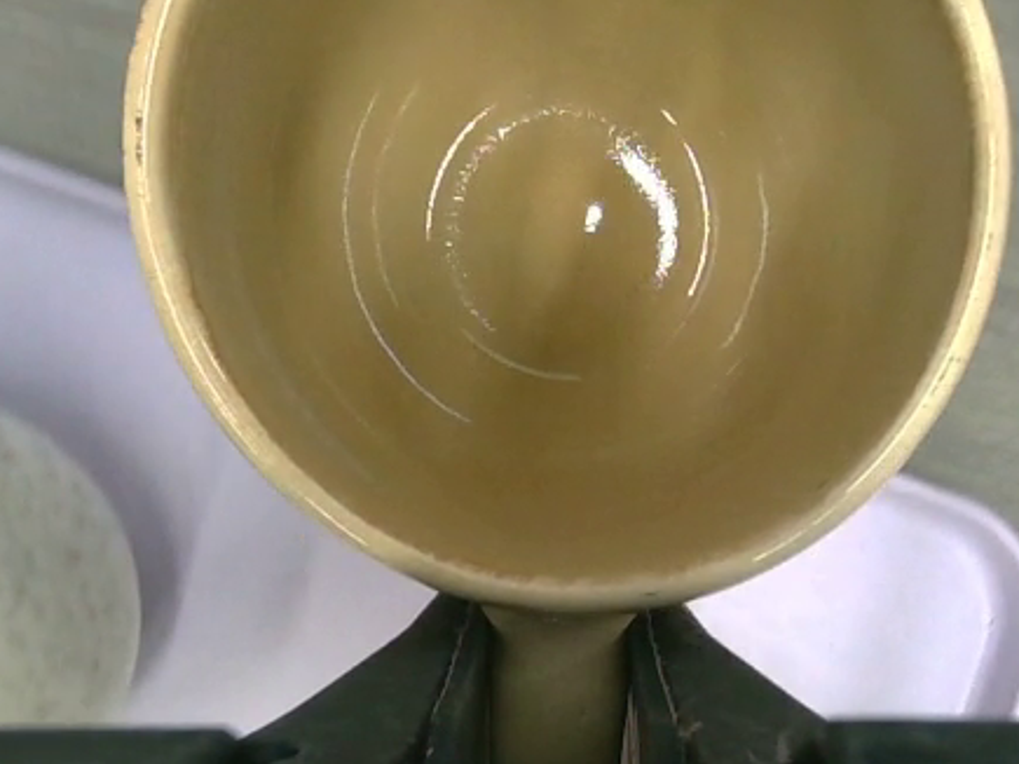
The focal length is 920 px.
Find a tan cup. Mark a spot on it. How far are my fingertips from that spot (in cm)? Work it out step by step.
Where the fingertips would meet: pixel (559, 580), depth ≈ 14.9 cm
Tan cup: pixel (568, 223), depth ≈ 14.4 cm
Forward = object depth - fingertip depth = 14.4 - 14.9 = -0.5 cm
Right of the fingertips ≈ 0.1 cm
Down from the fingertips ≈ -5.6 cm
Straight-line distance = sqrt(forward^2 + right^2 + down^2) = sqrt((-0.5)^2 + 0.1^2 + (-5.6)^2) = 5.6 cm
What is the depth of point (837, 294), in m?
0.11
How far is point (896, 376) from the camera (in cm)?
9.6
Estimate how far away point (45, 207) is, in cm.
21.2
